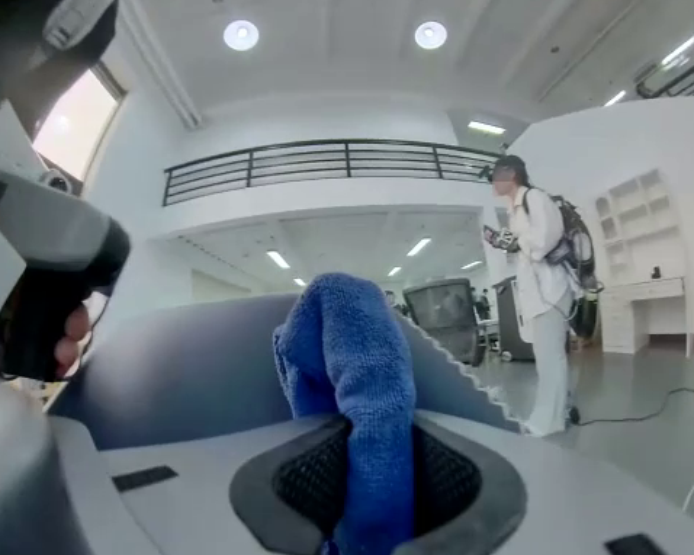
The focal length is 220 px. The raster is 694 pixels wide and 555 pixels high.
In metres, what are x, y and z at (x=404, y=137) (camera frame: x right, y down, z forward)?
(0.948, -2.591, 3.635)

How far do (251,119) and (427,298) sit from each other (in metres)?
4.425

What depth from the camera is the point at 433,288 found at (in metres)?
1.349

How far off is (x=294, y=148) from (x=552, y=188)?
13.726ft

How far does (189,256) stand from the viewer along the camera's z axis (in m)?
4.165

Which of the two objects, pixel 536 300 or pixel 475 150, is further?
pixel 475 150

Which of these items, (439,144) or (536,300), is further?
(439,144)

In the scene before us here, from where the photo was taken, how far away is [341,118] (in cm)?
365.5

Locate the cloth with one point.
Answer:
(354,372)

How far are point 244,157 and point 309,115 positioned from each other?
4.517ft

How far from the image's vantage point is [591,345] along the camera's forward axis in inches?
64.19

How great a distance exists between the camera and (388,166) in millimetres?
3445

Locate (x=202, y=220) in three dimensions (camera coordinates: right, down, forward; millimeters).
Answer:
(-2129, -864, 3043)

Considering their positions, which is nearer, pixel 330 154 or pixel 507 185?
pixel 507 185

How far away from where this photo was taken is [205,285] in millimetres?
4871

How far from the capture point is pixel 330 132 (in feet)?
11.752

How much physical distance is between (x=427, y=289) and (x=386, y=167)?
2793 mm

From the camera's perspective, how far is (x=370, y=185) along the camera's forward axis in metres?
3.166
